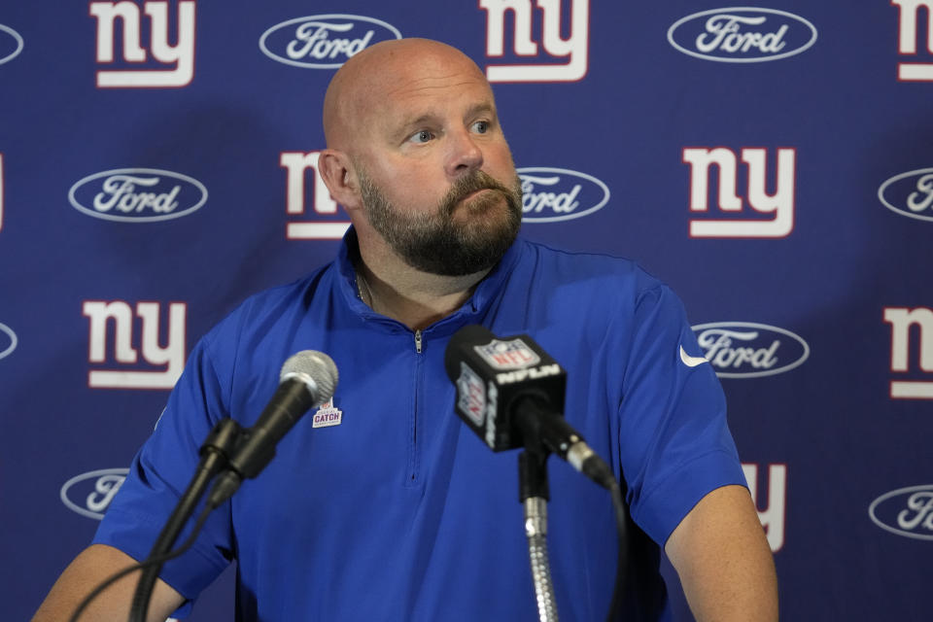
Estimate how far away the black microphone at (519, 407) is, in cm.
285.2
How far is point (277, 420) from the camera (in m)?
2.88
